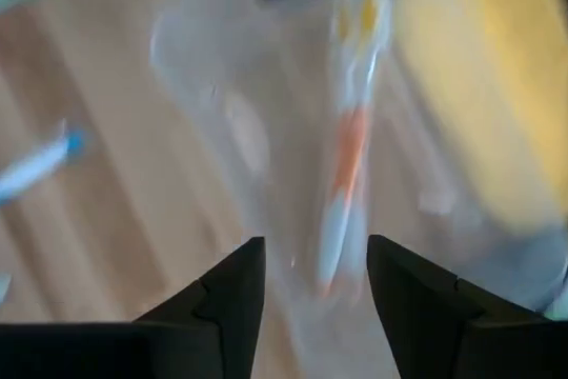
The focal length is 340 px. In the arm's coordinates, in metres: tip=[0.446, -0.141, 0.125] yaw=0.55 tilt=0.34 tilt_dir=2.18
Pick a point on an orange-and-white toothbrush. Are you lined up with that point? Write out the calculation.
Orange-and-white toothbrush: at (344, 200)
Spot straight below the gripper: (309, 212)
Gap right in the image ≈ 0.024 m
Gap up in the image ≈ 0.008 m
Image right, in the arm's axes = (cos(yaw), sin(yaw)) = (cos(0.55), sin(0.55)) = (0.853, 0.523)
Image up, in the arm's axes = (-sin(yaw), cos(yaw)) = (-0.523, 0.853)
Move = gap right × image right + gap up × image up = 0.024 × (0.853, 0.523) + 0.008 × (-0.523, 0.853) = (0.016, 0.019) m
New position = tip + move = (0.446, -0.141) + (0.016, 0.019) = (0.462, -0.122) m
Distance to move = √(0.016² + 0.019²) = 0.025 m
Lined up (within 0.02 m)? 0.025 ≥ 0.02, so no
